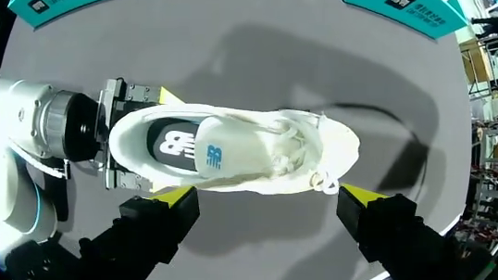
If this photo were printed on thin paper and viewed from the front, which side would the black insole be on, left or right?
Left.
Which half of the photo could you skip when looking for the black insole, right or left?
Right.
